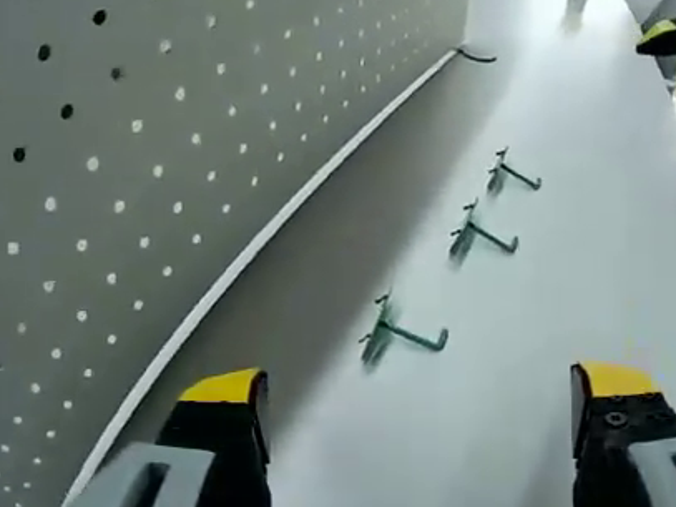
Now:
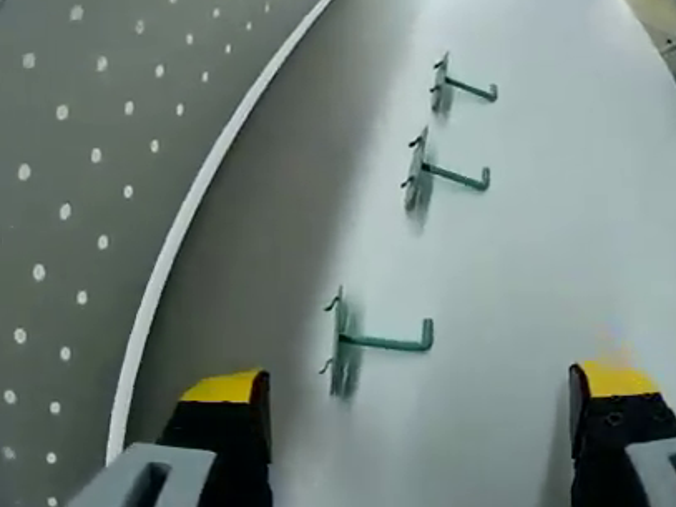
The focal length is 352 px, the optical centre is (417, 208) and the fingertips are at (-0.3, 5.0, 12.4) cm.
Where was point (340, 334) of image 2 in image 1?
[381, 320]
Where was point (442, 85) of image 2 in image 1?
[499, 169]
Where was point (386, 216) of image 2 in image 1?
[433, 253]
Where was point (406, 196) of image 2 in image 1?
[452, 242]
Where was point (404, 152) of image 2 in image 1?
[458, 212]
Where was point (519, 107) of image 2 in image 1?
[558, 197]
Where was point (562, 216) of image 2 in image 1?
[568, 284]
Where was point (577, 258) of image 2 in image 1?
[572, 316]
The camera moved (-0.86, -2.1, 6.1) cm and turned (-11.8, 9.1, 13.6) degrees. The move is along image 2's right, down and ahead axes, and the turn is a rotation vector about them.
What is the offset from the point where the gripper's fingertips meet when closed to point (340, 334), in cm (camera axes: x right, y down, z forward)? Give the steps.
In image 1: (381, 320)
Lens distortion: small
Without the rotation = (381, 320) rotated by (11.8, -9.1, -13.6) degrees = (345, 258)
Disparity in y = 258 - 334 = -76 px
Pixels from centre = 258 - 208 = 50 px
Depth = (focal length * move down - pixels from centre * move ahead) / disparity = (352 * (-2.1) - 50 * 6.1) / (-76) = (-739.2 - 305) / (-76) = -1044.2 / (-76) = 13.7 cm
Right of the camera: about -3.2 cm
Down from the camera: about 5.2 cm
Offset = (right, down, depth) - fingertips = (-3.2, 5.2, 13.7) - (-0.3, 5.0, 12.4) = (-2.9, 0.2, 1.3) cm
Between the fingers? maybe
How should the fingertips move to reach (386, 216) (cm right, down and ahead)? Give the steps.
In image 1: (433, 253)
Lens distortion: small
Without the rotation = (433, 253) rotated by (11.8, -9.1, -13.6) degrees = (379, 182)
Disparity in y = 182 - 216 = -34 px
Pixels from centre = 182 - 208 = -26 px
Depth = (focal length * move down - pixels from centre * move ahead) / disparity = (352 * (-2.1) - (-26) * 6.1) / (-34) = (-739.2 - (-158.6)) / (-34) = -580.6 / (-34) = 17.1 cm
Right of the camera = (x - centre x) * depth / focal length = (386 - 417) * 17.1 / 352 = -1.5 cm
Down from the camera = (y - centre y) * depth / focal length = (216 - 208) * 17.1 / 352 = 0.4 cm
Offset = (right, down, depth) - fingertips = (-1.5, 0.4, 17.1) - (-0.3, 5.0, 12.4) = (-1.2, -4.6, 4.7) cm
Between the fingers? no
